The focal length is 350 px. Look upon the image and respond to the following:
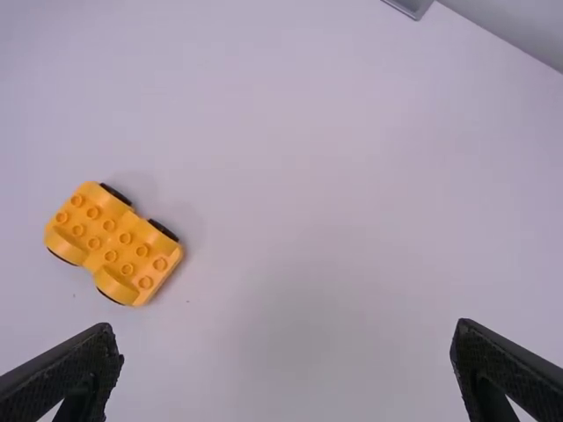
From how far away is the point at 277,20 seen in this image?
314 millimetres

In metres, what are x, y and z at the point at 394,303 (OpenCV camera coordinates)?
(0.086, 0.068, 0.263)

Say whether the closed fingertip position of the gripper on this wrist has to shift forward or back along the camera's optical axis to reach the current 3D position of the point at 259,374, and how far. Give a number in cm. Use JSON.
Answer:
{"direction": "forward", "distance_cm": 15.6}

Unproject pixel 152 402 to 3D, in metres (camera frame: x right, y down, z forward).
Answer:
(-0.094, 0.135, 0.246)

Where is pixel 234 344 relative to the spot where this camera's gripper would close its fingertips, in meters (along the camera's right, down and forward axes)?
(-0.036, 0.061, 0.160)

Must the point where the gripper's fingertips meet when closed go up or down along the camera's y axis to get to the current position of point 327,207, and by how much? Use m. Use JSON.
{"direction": "up", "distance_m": 0.041}

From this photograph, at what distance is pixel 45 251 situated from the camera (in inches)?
10.51

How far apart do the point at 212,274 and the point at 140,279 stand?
52 millimetres

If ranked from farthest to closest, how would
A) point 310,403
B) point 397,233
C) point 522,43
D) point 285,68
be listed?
point 522,43, point 285,68, point 397,233, point 310,403

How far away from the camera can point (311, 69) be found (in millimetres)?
304

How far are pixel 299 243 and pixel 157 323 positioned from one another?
4.85 inches

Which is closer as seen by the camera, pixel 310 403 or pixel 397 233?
pixel 310 403

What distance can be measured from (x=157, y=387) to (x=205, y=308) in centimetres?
6.5

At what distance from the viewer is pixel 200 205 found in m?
0.276

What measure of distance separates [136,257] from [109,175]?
0.080 meters

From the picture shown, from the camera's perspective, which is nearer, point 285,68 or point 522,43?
point 285,68

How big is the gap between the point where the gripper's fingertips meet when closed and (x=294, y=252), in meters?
0.175

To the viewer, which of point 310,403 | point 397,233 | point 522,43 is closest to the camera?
point 310,403

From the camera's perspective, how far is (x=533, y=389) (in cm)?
6.5

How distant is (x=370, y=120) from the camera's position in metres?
0.295

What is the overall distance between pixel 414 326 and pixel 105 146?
0.940ft

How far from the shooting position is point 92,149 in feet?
0.934

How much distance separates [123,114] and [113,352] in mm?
249

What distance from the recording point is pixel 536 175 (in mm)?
287

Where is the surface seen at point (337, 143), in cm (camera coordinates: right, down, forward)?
(4.6, -6.0, 29.0)

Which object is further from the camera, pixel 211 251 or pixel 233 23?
pixel 233 23

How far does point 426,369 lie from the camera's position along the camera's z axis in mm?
254
